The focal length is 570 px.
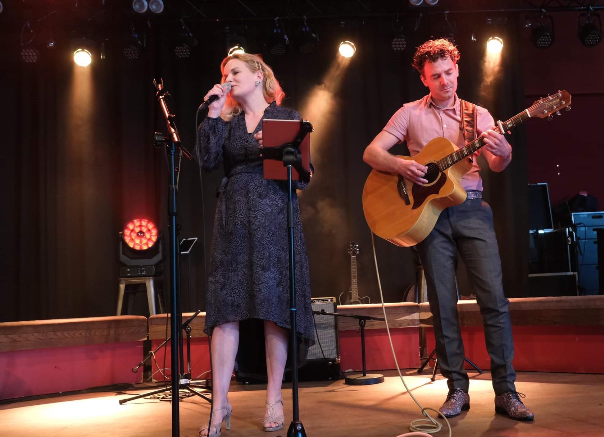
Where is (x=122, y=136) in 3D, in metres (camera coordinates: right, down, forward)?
(-1.98, -0.90, 6.29)

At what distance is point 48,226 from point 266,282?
439cm

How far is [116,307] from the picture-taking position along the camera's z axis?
18.1ft

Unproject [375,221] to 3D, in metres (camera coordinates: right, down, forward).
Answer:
(0.39, 0.02, 3.03)

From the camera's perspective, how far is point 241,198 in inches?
101

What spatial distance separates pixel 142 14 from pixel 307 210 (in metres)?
2.74

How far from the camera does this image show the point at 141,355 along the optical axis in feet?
14.3

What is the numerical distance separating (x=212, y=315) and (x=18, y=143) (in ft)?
15.2

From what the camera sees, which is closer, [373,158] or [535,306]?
[373,158]

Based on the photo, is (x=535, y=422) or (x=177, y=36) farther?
(x=177, y=36)

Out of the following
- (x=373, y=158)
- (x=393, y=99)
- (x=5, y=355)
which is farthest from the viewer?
(x=393, y=99)

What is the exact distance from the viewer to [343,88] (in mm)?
6539

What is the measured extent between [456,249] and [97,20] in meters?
4.93

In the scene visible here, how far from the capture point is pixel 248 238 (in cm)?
252

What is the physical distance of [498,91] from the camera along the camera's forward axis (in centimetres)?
632

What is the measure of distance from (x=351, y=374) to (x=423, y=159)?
2039 mm

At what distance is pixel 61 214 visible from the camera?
19.9ft

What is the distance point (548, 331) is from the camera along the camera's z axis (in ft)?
12.8

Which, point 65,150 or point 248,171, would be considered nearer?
point 248,171

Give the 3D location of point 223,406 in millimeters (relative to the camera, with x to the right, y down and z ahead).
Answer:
(-338, 816, 2463)

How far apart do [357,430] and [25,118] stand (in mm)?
5292

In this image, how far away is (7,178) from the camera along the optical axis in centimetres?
605

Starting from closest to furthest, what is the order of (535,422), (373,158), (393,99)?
(535,422) < (373,158) < (393,99)
